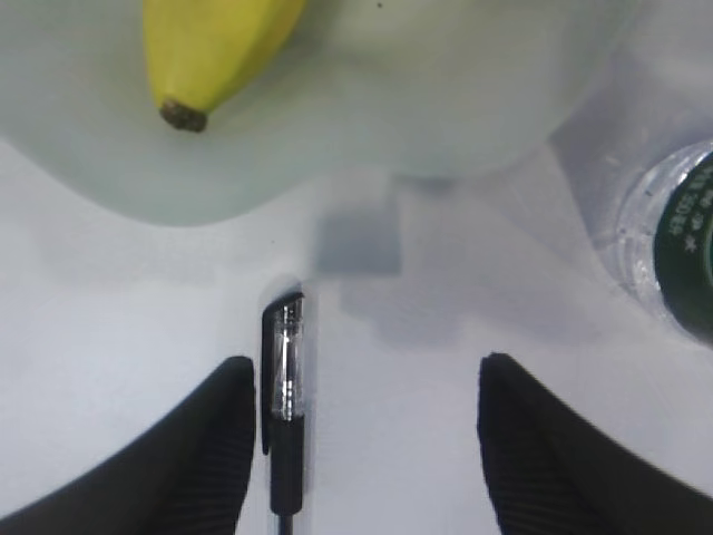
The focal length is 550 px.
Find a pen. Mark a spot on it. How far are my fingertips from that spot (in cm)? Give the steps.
Where the fingertips would meet: pixel (367, 393), depth ≈ 12.0 cm
Pen: pixel (283, 320), depth ≈ 16.5 cm
Ahead = object depth − fingertip depth = 16.5 − 12.0 = 4.5 cm
Right of the fingertips ≈ -2.5 cm
Down from the fingertips ≈ -1.0 cm
Total distance = √(ahead² + right² + down²) = √(4.5² + (-2.5)² + (-1.0)²) = 5.2 cm
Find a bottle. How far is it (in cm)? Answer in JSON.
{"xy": [660, 256], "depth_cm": 14.5}
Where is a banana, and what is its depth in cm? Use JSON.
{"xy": [206, 47], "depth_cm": 11.7}
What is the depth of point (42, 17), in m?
0.156
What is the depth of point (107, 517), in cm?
6.4
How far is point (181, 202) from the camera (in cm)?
16.4
